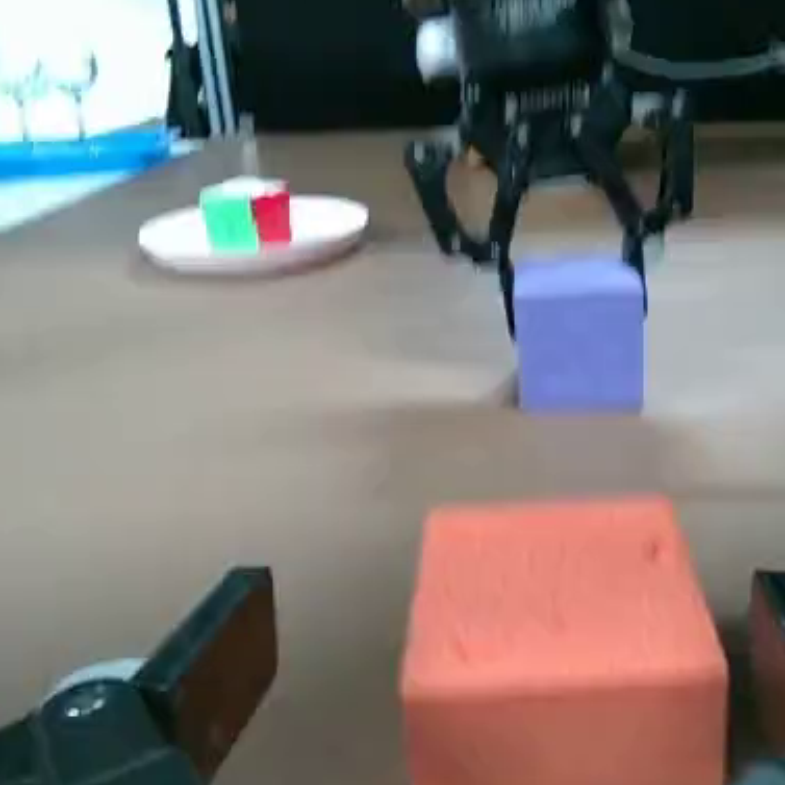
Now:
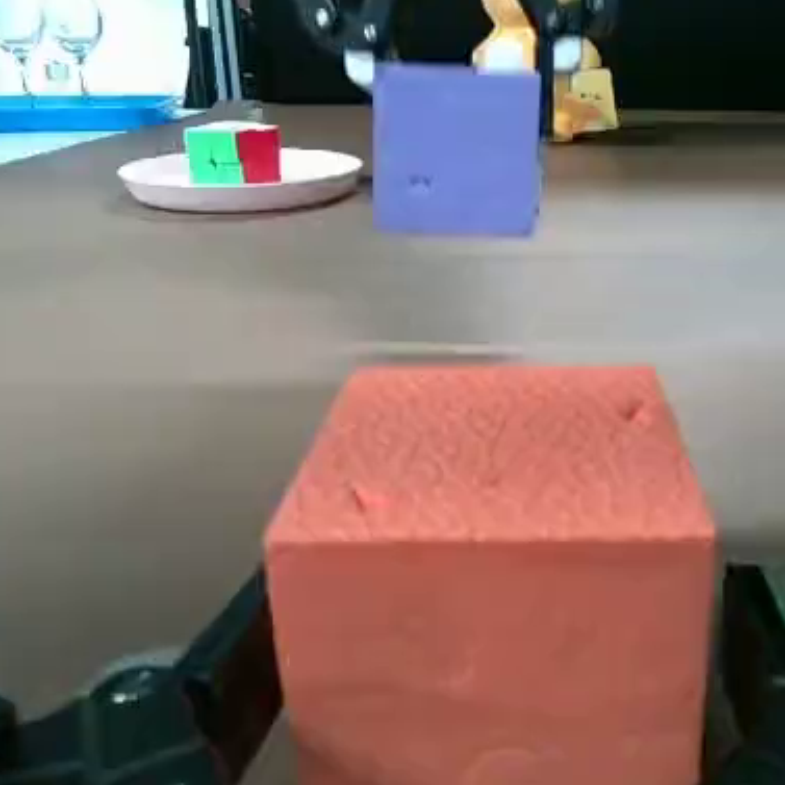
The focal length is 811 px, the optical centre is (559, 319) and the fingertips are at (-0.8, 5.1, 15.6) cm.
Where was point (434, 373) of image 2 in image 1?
[495, 519]
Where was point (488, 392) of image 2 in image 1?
[541, 538]
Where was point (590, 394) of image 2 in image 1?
[621, 536]
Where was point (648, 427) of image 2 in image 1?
[668, 567]
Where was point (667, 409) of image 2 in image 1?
[680, 547]
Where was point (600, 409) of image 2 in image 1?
[631, 551]
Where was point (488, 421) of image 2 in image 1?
[546, 569]
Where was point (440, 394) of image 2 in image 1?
[504, 543]
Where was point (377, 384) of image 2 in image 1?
[454, 533]
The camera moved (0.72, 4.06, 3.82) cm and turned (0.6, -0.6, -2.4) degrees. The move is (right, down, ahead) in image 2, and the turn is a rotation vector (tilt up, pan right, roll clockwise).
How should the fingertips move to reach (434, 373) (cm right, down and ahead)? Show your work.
In image 1: (495, 519)
Lens distortion: small
Without the rotation = (495, 519) rotated by (-0.6, 0.6, 2.4) degrees = (495, 525)
Shift in y = 525 − 373 = 152 px
Pixels from centre = 525 − 319 = 206 px
Depth = (focal length × move down − pixels from centre × move ahead) / shift = (811 × 4.06 − 206 × 3.82) / 152 = (3292.66 − 786.92) / 152 = 2505.74 / 152 = 16.5 cm
Right of the camera = (x − centre x) × depth / focal length = (434 − 559) × 16.5 / 811 = -2.5 cm
Down from the camera = (y − centre y) × depth / focal length = (373 − 319) × 16.5 / 811 = 1.1 cm
From the fingertips = (right, down, depth) − fingertips = (-2.5, 1.1, 16.5) − (-0.8, 5.1, 15.6) = (-1.7, -4.0, 0.9) cm
Between the fingers? no
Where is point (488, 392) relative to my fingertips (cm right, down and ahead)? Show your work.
In image 1: (541, 538)
Lens distortion: small
Without the rotation = (541, 538) rotated by (-0.6, 0.6, 2.4) degrees = (540, 546)
Shift in y = 546 − 392 = 154 px
Pixels from centre = 546 − 319 = 227 px
Depth = (focal length × move down − pixels from centre × move ahead) / shift = (811 × 4.06 − 227 × 3.82) / 154 = (3292.66 − 867.14) / 154 = 2425.52 / 154 = 15.8 cm
Right of the camera = (x − centre x) × depth / focal length = (488 − 559) × 15.8 / 811 = -1.4 cm
Down from the camera = (y − centre y) × depth / focal length = (392 − 319) × 15.8 / 811 = 1.4 cm
From the fingertips = (right, down, depth) − fingertips = (-1.4, 1.4, 15.8) − (-0.8, 5.1, 15.6) = (-0.6, -3.7, 0.2) cm
Between the fingers? no
